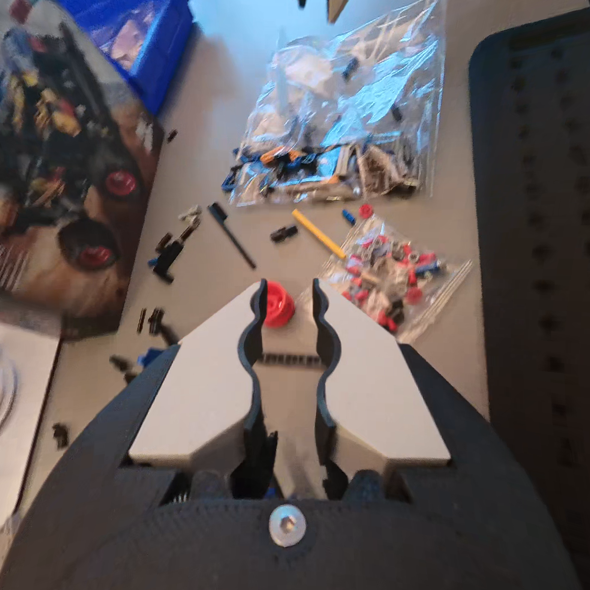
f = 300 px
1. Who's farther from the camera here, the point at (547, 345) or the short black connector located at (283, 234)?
short black connector located at (283, 234)
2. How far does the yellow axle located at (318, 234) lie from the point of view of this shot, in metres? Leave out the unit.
0.247
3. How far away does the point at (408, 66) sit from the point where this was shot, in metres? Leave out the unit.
0.282
